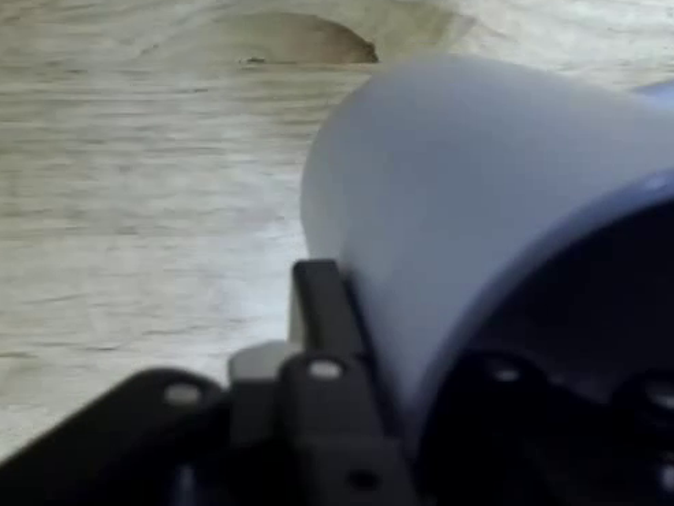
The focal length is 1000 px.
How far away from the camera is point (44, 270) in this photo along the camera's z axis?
322 millimetres

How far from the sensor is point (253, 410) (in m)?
0.128

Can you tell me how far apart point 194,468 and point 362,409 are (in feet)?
0.069

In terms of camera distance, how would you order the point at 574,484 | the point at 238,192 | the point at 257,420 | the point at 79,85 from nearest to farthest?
the point at 574,484 < the point at 257,420 < the point at 79,85 < the point at 238,192

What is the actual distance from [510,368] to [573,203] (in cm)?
2.6

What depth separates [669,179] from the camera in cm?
11.7

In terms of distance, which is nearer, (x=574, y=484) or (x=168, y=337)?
(x=574, y=484)

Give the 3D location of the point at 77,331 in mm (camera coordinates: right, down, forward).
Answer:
(-88, 27, 332)

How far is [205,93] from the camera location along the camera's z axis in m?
0.310

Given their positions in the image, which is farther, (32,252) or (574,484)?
(32,252)

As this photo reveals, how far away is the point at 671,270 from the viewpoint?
203 millimetres

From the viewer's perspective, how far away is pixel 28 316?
0.327 m

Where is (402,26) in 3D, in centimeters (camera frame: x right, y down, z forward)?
(1.9, -7.0, 31.2)

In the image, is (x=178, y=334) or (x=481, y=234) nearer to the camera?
(x=481, y=234)

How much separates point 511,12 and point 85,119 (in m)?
0.135

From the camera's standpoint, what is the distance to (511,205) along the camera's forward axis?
0.417 ft

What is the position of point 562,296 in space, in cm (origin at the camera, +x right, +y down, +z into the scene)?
(4.9, 0.9, 23.3)

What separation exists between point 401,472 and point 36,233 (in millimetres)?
240

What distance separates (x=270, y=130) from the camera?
317 mm

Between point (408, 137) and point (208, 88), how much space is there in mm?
147

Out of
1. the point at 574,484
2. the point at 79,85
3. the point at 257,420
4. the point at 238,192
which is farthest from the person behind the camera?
the point at 238,192

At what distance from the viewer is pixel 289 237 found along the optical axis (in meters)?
0.330

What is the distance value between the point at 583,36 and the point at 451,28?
0.133ft
